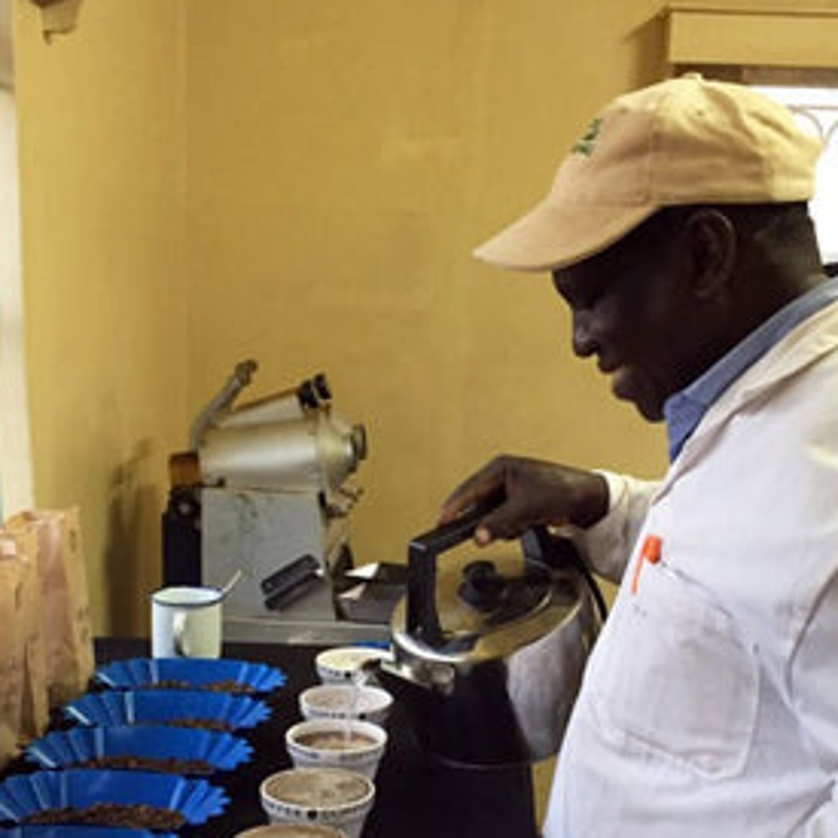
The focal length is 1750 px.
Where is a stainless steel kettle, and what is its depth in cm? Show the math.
Location: (492, 644)
Edge pixels: (464, 763), (528, 531)
Span in pixels = √((528 − 464)² + (763 − 531)²) = 241 px
Real span ≈ 20.7 cm
Distance from the camera = focal length × real span / span in pixels = 1750 × 20.7 / 241 = 150.3 cm
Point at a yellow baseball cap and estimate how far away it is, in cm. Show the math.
Location: (659, 169)
Edge pixels: (476, 248), (793, 117)
Span in pixels = √((793 − 476)² + (248 − 117)²) = 343 px
Real span ≈ 23.5 cm
Distance from the camera = focal length × real span / span in pixels = 1750 × 23.5 / 343 = 119.9 cm
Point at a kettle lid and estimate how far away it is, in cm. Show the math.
Location: (479, 592)
Edge pixels: (400, 604), (571, 580)
Span in pixels = √((571 − 400)² + (604 − 580)²) = 173 px
Real span ≈ 15.1 cm
Distance from the camera = focal length × real span / span in pixels = 1750 × 15.1 / 173 = 152.7 cm
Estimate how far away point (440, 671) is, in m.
1.486
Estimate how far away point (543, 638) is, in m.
1.474
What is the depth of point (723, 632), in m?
1.181
